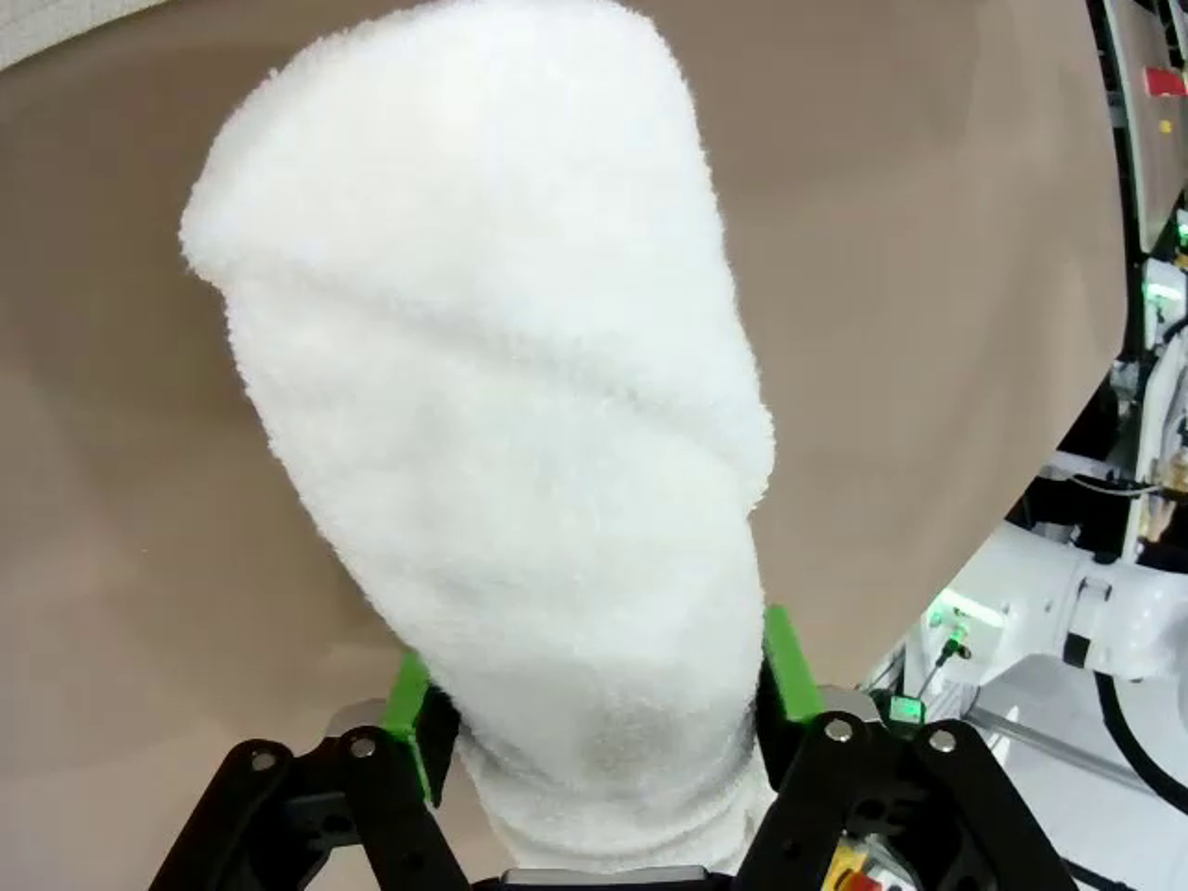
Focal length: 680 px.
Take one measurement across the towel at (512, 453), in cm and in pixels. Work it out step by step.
Actual size ≈ 7.3 cm
Edges: (305, 506), (759, 392)
Apparent size = √((759 - 305)² + (506 - 392)²) = 468 px
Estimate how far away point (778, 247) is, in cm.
20.9
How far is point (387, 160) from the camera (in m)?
0.073
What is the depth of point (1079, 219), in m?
0.399
